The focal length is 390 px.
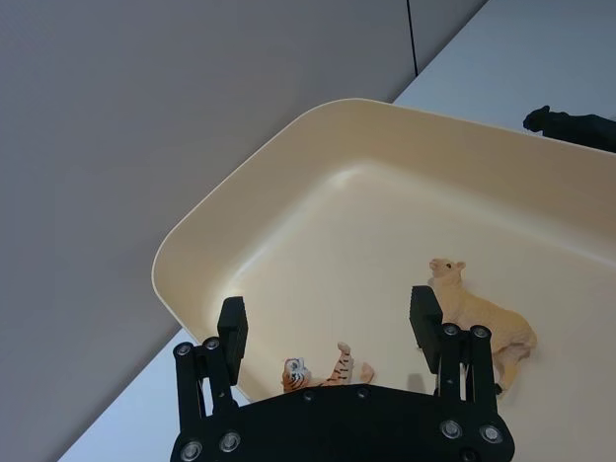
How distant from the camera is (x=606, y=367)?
23.9 cm

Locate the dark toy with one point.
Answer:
[579,127]

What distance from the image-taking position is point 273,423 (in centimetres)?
11.5

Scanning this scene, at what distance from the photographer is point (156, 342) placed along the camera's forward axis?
0.339 m

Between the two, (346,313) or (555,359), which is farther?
(346,313)

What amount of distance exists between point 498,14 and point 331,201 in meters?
0.429

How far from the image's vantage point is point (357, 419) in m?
0.113

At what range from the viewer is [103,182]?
0.258m

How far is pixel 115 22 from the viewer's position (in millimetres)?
229

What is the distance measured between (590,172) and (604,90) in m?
0.222

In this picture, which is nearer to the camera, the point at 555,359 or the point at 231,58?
the point at 555,359

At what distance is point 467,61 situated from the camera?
509 mm

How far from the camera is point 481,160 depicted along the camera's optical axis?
1.001ft

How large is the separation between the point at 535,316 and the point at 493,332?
0.057 m

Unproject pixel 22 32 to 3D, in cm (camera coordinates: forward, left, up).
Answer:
(19.9, 14.8, 10.3)

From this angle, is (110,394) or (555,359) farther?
(110,394)

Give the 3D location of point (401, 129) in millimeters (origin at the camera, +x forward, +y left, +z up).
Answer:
(341, -82, 89)

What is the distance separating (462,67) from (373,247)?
0.312 meters
